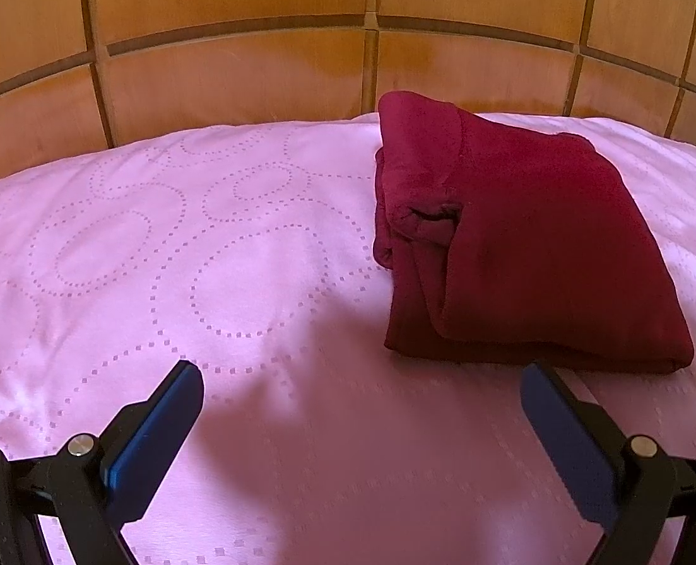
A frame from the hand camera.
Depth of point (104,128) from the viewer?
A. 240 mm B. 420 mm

B

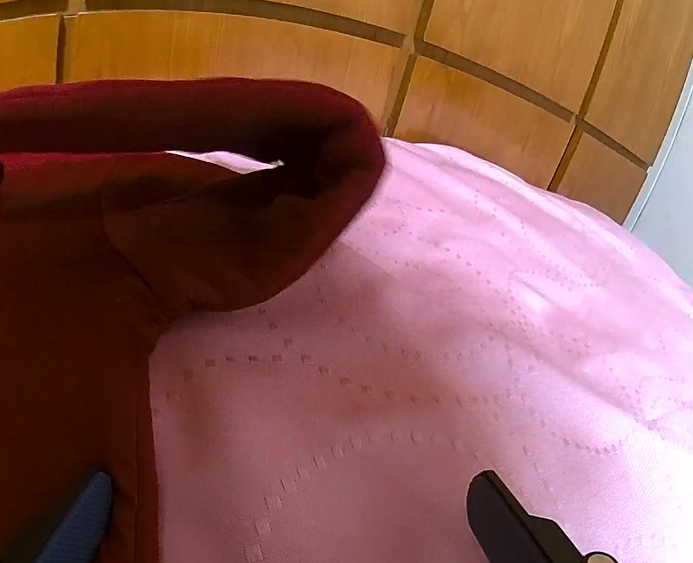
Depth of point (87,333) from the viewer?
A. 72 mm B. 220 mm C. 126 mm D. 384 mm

C

